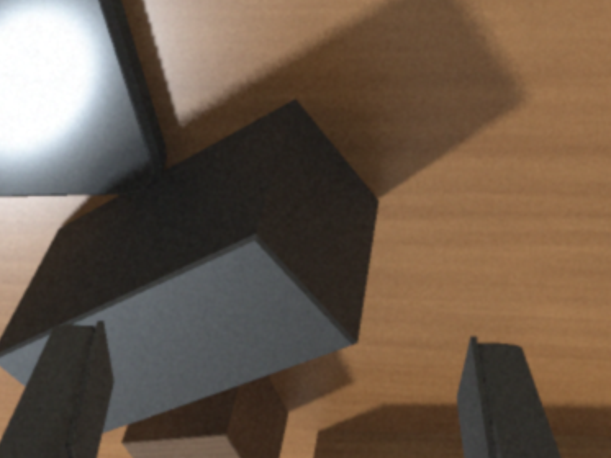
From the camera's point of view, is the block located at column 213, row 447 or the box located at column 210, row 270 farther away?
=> block
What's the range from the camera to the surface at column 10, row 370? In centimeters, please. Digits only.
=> 21.1
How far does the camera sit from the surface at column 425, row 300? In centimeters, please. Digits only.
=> 24.2
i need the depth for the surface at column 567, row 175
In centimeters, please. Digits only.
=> 20.8
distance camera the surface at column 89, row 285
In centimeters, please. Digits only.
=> 20.3
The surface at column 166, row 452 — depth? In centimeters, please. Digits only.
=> 25.1
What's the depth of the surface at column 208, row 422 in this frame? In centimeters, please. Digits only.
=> 24.6
